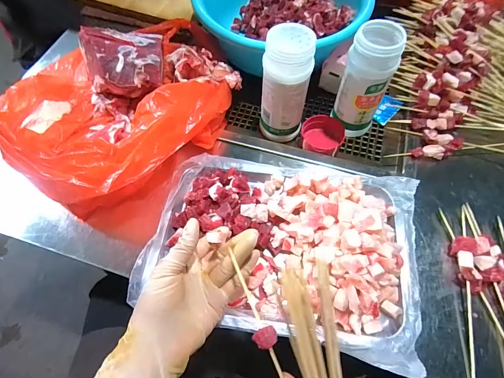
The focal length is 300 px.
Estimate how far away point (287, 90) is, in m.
0.380
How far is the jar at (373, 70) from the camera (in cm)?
41.9
